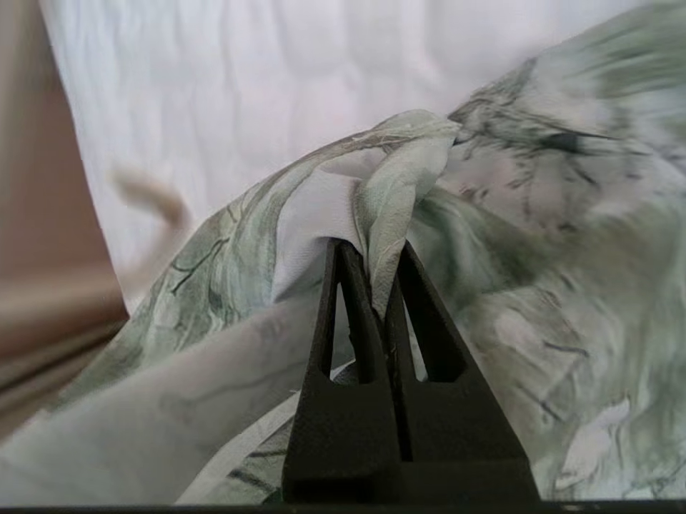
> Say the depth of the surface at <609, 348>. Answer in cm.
18.5 centimetres.
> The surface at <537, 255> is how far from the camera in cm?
Depth: 19.9 centimetres.
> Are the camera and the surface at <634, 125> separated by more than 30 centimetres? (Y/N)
N
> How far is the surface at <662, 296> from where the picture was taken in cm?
17.7 centimetres.
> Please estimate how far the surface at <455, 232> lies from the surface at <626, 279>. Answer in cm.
6.9 centimetres or so.
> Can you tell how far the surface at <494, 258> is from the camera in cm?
Roughly 20.1 centimetres from the viewpoint.
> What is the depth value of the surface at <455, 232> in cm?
About 20.3 centimetres from the camera.
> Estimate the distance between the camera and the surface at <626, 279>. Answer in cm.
I'd estimate 18.4 centimetres.
